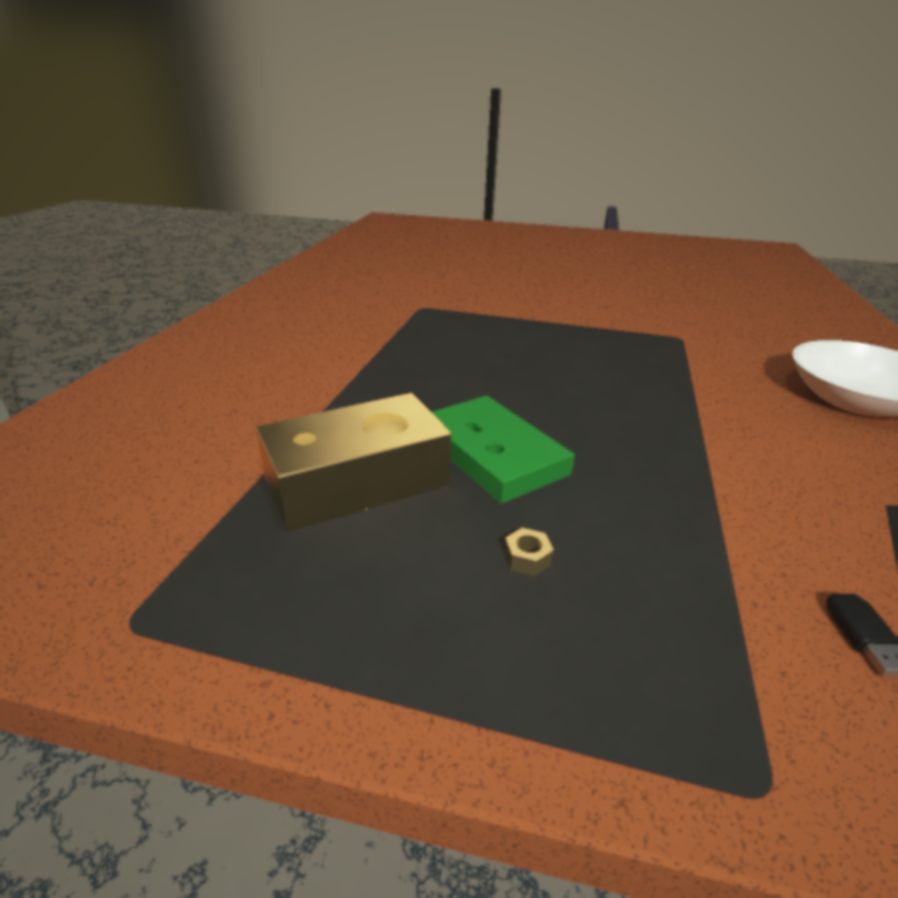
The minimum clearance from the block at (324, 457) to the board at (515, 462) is 0.9 cm.
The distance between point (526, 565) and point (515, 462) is 7.1 cm.
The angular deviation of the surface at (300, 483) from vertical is 0 degrees.
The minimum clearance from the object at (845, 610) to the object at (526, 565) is 11.9 cm.
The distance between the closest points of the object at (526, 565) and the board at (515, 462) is 3.2 cm.
